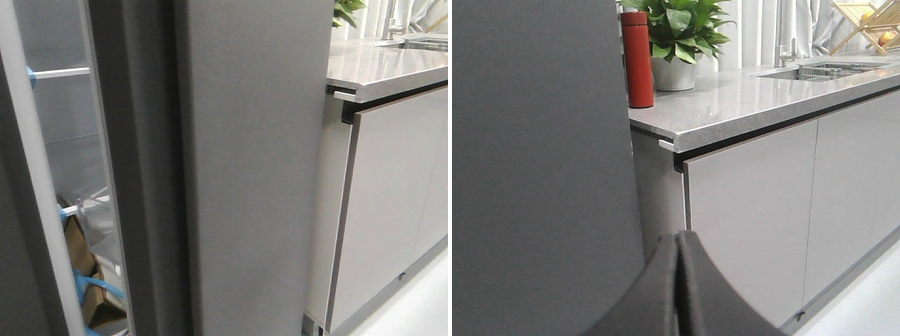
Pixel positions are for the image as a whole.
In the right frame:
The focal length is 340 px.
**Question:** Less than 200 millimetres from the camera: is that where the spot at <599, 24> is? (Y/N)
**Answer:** N.

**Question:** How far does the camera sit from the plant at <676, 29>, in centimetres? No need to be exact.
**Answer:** 98 centimetres.

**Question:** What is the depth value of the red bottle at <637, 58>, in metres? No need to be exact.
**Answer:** 0.85 metres.

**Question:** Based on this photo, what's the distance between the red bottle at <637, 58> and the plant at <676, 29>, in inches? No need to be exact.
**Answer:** 8 inches.

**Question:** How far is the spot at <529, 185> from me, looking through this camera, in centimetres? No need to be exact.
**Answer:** 50 centimetres.

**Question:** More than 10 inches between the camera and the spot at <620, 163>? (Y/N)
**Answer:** Y.

